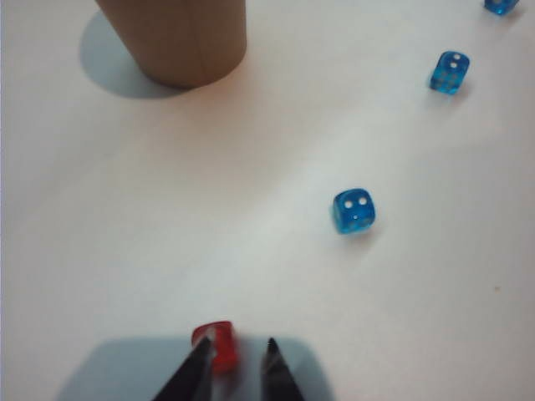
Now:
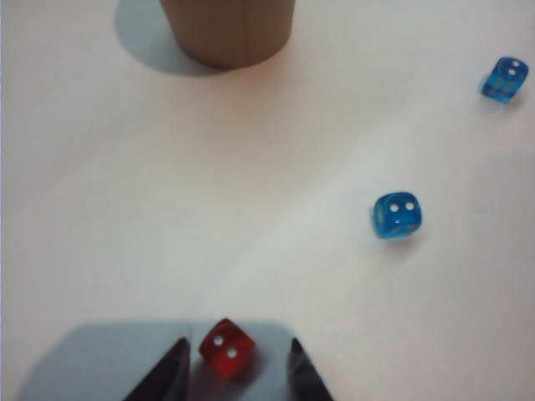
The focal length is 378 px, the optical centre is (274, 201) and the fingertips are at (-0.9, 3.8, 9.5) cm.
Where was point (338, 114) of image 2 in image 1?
[295, 121]
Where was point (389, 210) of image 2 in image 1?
[345, 207]
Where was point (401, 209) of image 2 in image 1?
[355, 205]
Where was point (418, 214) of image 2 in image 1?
[371, 208]
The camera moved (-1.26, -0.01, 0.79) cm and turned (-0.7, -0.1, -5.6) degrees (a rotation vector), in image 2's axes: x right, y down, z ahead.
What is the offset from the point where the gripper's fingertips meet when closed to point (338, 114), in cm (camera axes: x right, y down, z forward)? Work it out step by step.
Match in image 1: (295, 121)
Lens distortion: small
With the camera's turn undone = (295, 121) rotated by (0.7, 0.1, 5.6) degrees = (304, 119)
Disparity in x = 304 - 338 = -34 px
Pixels from centre = 304 - 274 = 30 px
Depth = (focal length * move right - pixels from centre * move ahead) / disparity = (378 * (-1.26) - 30 * 0.79) / (-34) = (-476.28 - 23.7) / (-34) = -499.98 / (-34) = 14.7 cm
Right of the camera = (x - centre x) * depth / focal length = (338 - 274) * 14.7 / 378 = 2.5 cm
Down from the camera = (y - centre y) * depth / focal length = (114 - 201) * 14.7 / 378 = -3.4 cm
From the fingertips = (right, down, depth) - fingertips = (2.5, -3.4, 14.7) - (-0.9, 3.8, 9.5) = (3.4, -7.2, 5.2) cm
Is that point where the fingertips would close? no
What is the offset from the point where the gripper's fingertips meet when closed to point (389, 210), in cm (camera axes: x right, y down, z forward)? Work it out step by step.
Match in image 1: (345, 207)
Lens distortion: small
With the camera's turn undone = (345, 207) rotated by (0.7, 0.1, 5.6) degrees = (345, 209)
Disparity in x = 345 - 389 = -44 px
Pixels from centre = 345 - 274 = 71 px
Depth = (focal length * move right - pixels from centre * move ahead) / disparity = (378 * (-1.26) - 71 * 0.79) / (-44) = (-476.28 - 56.09) / (-44) = -532.37 / (-44) = 12.1 cm
Right of the camera = (x - centre x) * depth / focal length = (389 - 274) * 12.1 / 378 = 3.7 cm
Down from the camera = (y - centre y) * depth / focal length = (210 - 201) * 12.1 / 378 = 0.3 cm
From the fingertips = (right, down, depth) - fingertips = (3.7, 0.3, 12.1) - (-0.9, 3.8, 9.5) = (4.6, -3.5, 2.6) cm
Is that point where the fingertips would close? no
